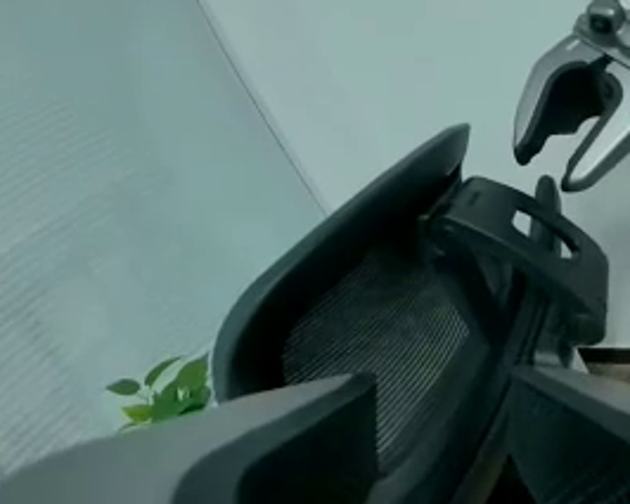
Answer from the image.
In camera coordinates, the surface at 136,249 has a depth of 974 mm.
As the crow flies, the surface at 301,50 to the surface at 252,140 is 327 mm.
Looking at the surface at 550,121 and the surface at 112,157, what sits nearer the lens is the surface at 550,121.
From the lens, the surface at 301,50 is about 1060 mm away.
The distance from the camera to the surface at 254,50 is 1196 mm.
